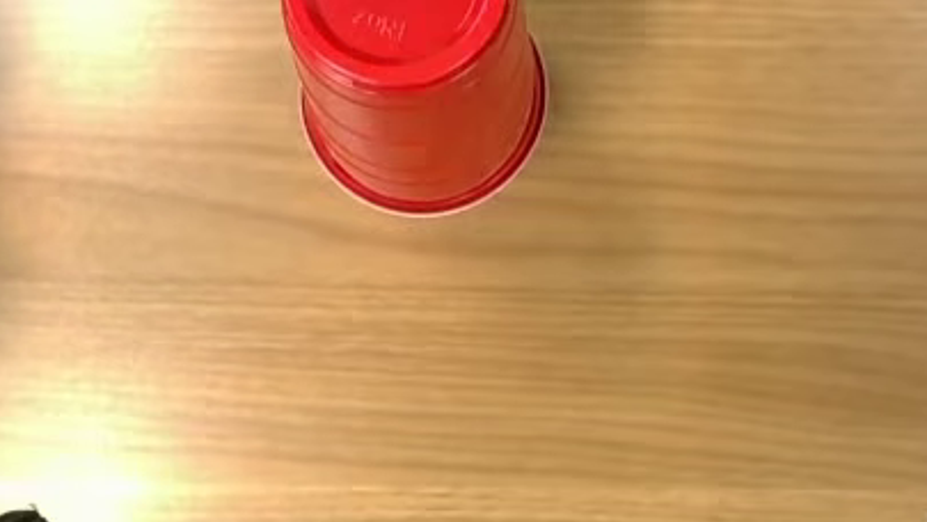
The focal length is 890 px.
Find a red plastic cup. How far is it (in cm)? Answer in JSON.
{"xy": [420, 67], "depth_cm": 23.9}
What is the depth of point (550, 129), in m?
0.348
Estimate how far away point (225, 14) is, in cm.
35.3
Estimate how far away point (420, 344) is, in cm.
33.8
